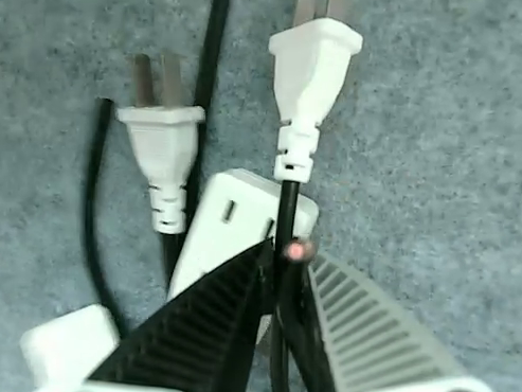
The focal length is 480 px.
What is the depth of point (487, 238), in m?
0.133
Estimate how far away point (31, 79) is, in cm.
15.7
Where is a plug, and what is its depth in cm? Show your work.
Pixel: (313, 51)
Opposite edges: (274, 65), (339, 91)
Apparent size = √((339 - 274)² + (91 - 65)²) = 70 px
Physical size ≈ 1.9 cm
Distance from the camera = focal length · physical size / apparent size = 480 · 1.9 / 70 = 13.0 cm
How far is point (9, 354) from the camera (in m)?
0.172
